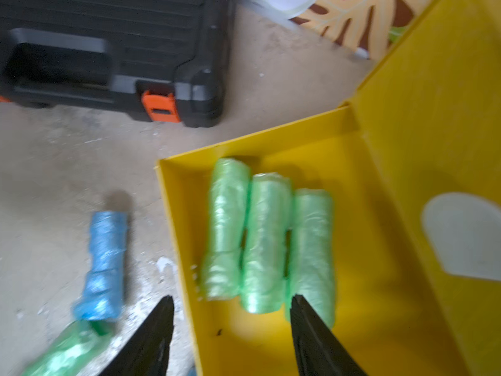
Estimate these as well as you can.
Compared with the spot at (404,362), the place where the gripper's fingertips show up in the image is higher.
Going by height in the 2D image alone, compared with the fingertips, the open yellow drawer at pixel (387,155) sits higher.
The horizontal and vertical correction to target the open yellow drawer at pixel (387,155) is 3.9 inches to the right and 1.8 inches up.
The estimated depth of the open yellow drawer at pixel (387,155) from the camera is 5.3 inches.
